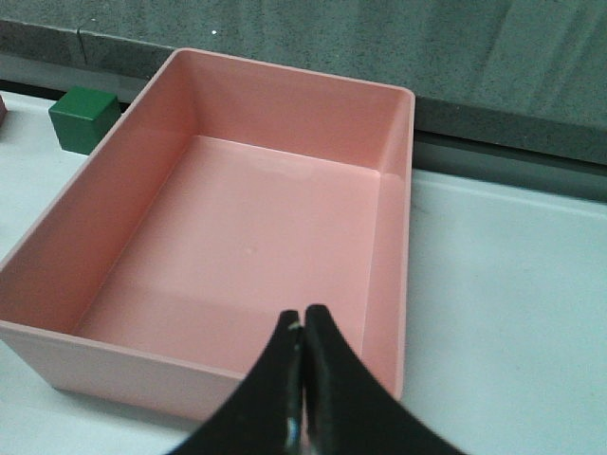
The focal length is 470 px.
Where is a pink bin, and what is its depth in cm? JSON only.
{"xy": [190, 371], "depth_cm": 24.9}
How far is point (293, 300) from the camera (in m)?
0.396
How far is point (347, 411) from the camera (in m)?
0.070
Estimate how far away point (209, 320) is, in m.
0.373
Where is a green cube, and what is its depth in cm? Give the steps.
Pixel: (83, 118)
Opposite edges: (59, 143), (104, 92)
Size in the image = √((104 − 59)² + (143 − 92)²) = 68 px
Physical size ≈ 7.1 cm
Distance from the camera = focal length × physical size ÷ size in the image = 470 × 7.1 ÷ 68 = 49.1 cm
